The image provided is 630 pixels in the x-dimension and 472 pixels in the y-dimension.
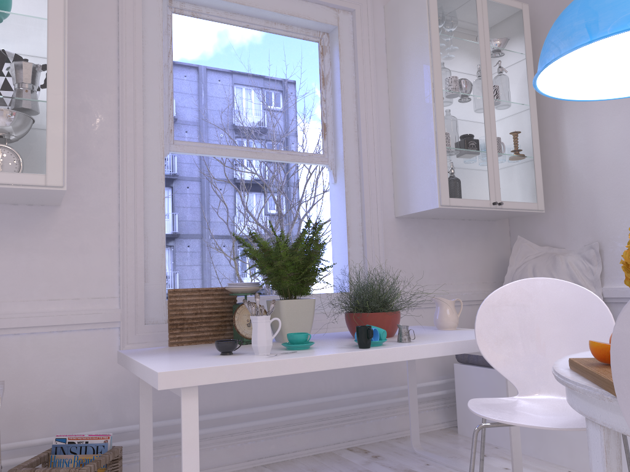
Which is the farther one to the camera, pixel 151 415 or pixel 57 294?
pixel 57 294

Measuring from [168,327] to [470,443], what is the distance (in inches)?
66.4

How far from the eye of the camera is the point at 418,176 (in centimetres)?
304

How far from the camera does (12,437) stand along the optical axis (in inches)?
86.8

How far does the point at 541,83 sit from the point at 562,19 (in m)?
0.24

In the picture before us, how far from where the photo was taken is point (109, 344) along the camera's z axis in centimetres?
241

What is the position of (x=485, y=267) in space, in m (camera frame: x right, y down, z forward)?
(1.10, 0.20, 3.52)

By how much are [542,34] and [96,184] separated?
2.82 meters

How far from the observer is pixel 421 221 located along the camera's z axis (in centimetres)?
332

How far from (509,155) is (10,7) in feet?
8.40

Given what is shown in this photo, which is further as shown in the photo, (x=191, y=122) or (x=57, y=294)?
(x=191, y=122)

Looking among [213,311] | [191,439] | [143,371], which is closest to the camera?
[191,439]

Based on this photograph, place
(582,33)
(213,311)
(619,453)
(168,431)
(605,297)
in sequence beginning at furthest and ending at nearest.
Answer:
(605,297), (168,431), (213,311), (582,33), (619,453)

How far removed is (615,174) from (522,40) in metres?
0.99

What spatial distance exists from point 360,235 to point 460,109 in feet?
2.94

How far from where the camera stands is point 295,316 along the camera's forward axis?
7.25 ft

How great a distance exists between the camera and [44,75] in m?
2.03

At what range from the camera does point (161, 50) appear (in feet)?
8.85

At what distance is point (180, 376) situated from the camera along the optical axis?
1.55 meters

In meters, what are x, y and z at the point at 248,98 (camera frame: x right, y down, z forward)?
(-0.37, -0.76, 3.02)

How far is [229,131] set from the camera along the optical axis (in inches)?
116

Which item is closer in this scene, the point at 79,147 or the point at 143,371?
the point at 143,371

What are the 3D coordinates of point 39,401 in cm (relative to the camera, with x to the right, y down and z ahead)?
(-114, 69, 226)
